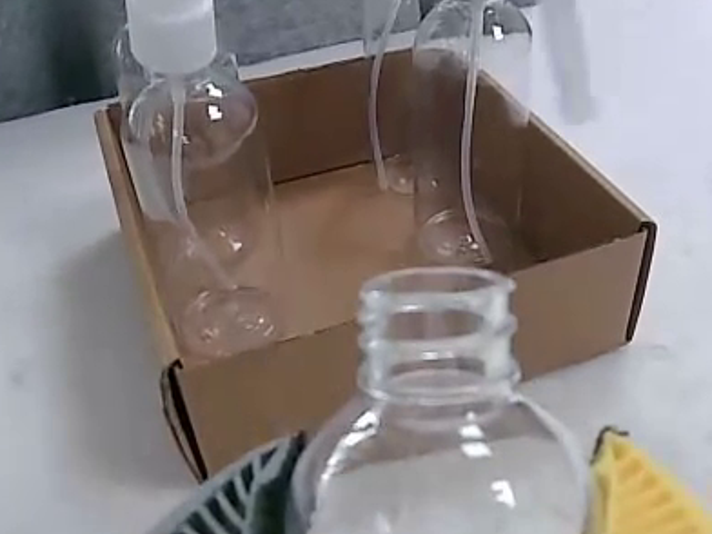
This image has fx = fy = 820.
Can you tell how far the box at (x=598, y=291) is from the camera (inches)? 10.6 inches
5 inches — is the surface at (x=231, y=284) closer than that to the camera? no
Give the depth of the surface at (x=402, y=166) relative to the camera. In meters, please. 0.384 meters
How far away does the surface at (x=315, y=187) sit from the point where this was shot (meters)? 0.385 meters
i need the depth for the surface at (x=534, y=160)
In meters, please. 0.317 meters
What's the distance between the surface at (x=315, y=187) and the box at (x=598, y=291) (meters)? 0.159 meters
